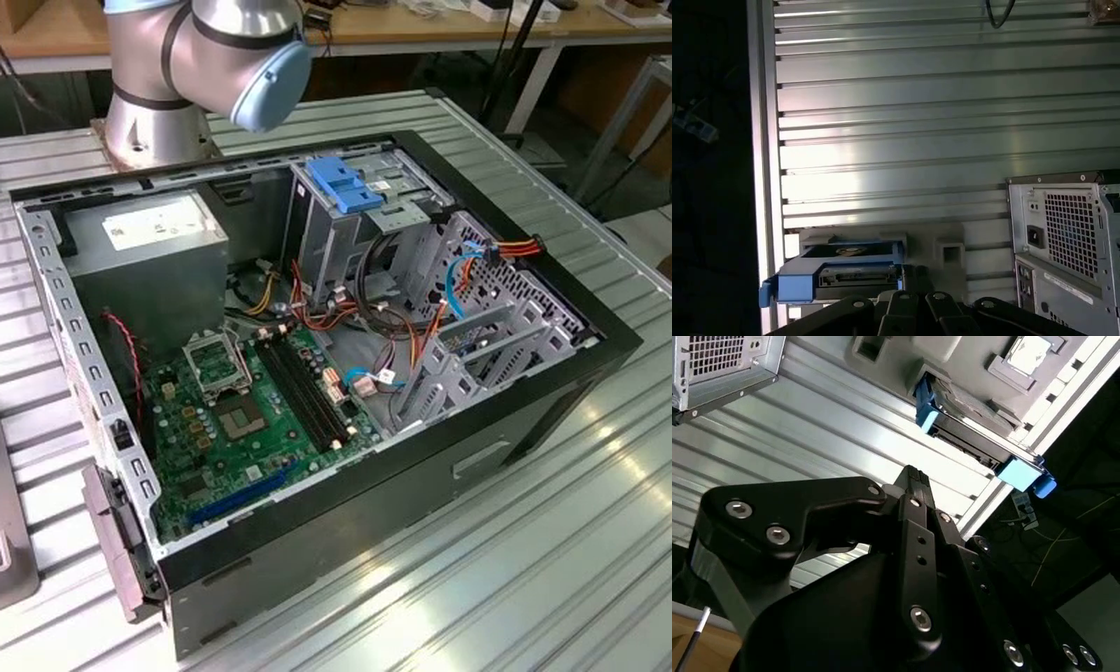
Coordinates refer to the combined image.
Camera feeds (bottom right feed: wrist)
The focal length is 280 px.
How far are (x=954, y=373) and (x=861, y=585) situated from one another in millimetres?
296

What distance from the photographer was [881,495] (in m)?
0.114

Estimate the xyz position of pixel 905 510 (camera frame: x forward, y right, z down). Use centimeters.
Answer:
(11.2, 0.4, 0.3)

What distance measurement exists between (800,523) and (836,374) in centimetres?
29.6

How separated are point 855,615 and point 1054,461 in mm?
1364

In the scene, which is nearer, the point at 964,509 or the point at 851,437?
the point at 851,437

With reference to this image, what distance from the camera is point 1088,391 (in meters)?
0.319

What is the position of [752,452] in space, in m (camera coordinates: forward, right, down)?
(0.389, -0.201, -0.071)

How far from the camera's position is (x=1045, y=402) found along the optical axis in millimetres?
328

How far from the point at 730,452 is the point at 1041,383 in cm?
41.2

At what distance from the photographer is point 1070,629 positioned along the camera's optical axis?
9.1 centimetres

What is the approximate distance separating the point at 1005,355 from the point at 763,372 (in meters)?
0.265

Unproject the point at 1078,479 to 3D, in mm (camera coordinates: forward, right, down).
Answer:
(1245, 835, -107)

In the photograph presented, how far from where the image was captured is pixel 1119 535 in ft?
4.559

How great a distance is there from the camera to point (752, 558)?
6.8 cm

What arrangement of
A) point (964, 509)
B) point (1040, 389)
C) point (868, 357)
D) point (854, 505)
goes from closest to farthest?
1. point (854, 505)
2. point (868, 357)
3. point (1040, 389)
4. point (964, 509)

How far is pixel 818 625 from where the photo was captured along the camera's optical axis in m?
0.061

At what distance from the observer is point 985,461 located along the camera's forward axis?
21.1cm

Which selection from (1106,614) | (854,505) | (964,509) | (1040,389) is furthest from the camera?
(1106,614)

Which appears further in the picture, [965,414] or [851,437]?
[851,437]

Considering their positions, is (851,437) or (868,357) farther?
(851,437)

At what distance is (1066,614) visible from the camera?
164.0 centimetres
